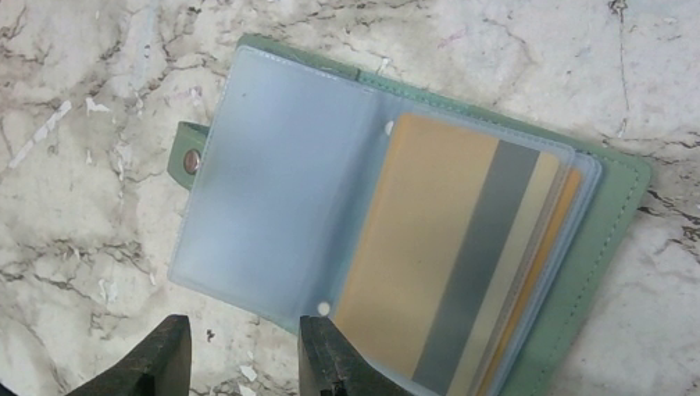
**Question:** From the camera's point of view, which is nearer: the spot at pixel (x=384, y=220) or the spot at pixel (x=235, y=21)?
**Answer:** the spot at pixel (x=384, y=220)

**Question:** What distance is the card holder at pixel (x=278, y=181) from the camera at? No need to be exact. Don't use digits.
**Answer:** twenty-three centimetres

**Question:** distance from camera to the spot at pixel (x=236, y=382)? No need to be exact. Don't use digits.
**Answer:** twenty-five centimetres

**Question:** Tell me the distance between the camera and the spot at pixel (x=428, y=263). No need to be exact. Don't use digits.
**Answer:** twenty-one centimetres

